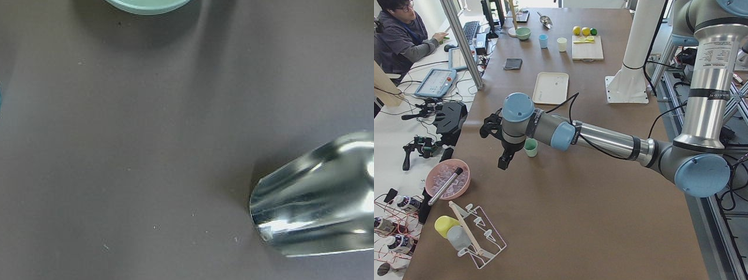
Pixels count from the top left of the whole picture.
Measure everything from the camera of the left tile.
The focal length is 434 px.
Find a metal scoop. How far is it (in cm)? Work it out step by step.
Position in the image: (341, 194)
Edge pixels: (338, 137), (351, 250)
Span in the image = sqrt((351 - 338)^2 + (250 - 137)^2) = 114 px
Physical span: about 9.8 cm
Distance from the camera = focal length * physical span / span in the image = 434 * 9.8 / 114 = 37.3 cm
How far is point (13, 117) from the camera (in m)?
0.424
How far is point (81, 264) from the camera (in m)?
0.392
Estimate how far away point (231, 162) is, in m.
0.415
